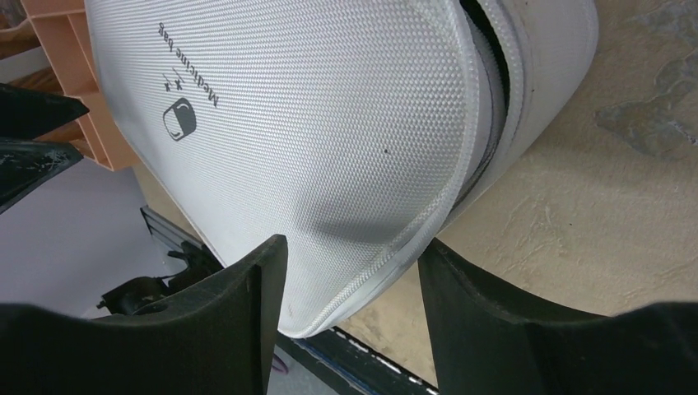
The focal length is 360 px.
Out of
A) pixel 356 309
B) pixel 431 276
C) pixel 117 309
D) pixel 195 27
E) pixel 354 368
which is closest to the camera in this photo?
pixel 431 276

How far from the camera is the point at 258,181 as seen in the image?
0.535 ft

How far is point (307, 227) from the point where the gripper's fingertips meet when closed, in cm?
2.2

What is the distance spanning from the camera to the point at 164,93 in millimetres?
185

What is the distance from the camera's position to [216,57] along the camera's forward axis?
0.145m

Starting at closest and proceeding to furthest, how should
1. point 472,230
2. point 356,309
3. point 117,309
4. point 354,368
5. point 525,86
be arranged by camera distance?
point 525,86 → point 356,309 → point 472,230 → point 354,368 → point 117,309

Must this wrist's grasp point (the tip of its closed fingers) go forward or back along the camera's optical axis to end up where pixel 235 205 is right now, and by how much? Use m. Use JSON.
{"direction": "forward", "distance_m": 0.040}

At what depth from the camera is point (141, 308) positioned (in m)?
0.454

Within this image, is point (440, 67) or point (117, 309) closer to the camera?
point (440, 67)

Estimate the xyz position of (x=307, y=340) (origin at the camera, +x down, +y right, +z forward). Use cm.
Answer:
(17.1, -6.0, 44.6)

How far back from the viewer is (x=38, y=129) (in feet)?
0.888

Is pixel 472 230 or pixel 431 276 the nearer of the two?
pixel 431 276

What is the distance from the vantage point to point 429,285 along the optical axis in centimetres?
12.3

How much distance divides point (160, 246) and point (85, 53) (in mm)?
473

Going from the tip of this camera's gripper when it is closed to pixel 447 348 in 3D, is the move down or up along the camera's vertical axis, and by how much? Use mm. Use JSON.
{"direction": "down", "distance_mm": 26}

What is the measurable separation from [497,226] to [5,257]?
0.790 m

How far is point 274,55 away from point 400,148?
58 mm

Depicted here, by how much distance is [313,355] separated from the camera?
447 mm

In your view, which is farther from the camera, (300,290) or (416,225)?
(300,290)

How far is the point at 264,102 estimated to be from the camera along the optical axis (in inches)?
5.43

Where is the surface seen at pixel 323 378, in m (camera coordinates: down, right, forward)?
(0.225, -0.042, 0.458)

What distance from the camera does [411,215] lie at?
4.76 inches

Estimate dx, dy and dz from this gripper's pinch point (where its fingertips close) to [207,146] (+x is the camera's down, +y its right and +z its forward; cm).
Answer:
(-4.4, -7.3, 2.8)

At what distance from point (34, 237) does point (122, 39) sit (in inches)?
24.80

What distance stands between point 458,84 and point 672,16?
99 millimetres

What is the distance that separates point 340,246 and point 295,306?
0.069 metres

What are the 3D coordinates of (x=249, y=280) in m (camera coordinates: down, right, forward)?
(0.021, -0.029, 0.096)
